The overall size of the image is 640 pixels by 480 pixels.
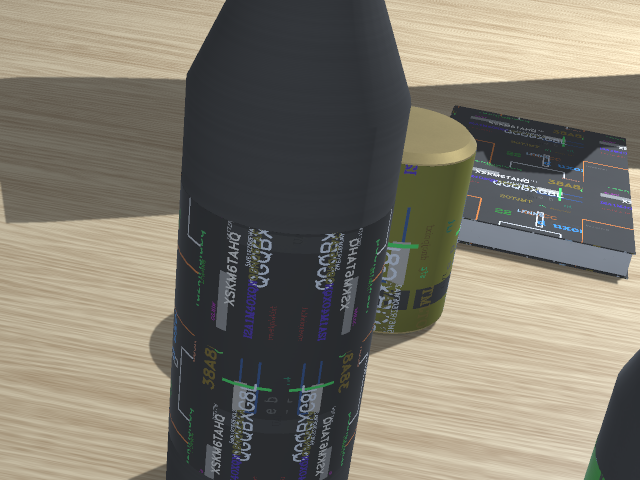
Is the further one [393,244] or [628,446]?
[393,244]

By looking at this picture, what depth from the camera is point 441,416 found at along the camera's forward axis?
48.0cm

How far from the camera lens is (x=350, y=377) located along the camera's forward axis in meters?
0.357

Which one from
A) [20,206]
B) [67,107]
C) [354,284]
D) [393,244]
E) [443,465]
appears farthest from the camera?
[67,107]

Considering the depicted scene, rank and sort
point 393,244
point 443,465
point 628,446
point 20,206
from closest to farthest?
point 628,446, point 443,465, point 393,244, point 20,206

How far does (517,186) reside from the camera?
686 mm

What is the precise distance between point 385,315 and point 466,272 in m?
0.103

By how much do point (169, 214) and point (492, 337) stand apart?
0.733ft

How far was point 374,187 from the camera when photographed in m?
0.317

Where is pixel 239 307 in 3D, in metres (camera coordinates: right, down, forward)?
(-0.027, 0.023, 0.328)

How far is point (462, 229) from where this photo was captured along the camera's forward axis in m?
0.640

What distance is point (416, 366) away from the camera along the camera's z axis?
515 mm

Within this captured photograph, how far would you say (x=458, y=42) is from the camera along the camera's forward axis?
1.046m

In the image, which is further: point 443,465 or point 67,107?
point 67,107

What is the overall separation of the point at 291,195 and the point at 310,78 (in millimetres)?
37

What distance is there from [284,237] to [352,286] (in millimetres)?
34

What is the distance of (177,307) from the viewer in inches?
13.95

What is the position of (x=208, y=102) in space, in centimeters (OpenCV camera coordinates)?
(-3.5, -4.3, 30.4)

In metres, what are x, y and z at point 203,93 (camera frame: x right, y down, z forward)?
(-0.037, -0.046, 0.307)

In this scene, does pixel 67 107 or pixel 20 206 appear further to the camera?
pixel 67 107

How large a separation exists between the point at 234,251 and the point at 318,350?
0.048 meters

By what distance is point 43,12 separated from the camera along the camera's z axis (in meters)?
0.972

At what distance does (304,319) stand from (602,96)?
0.694 metres
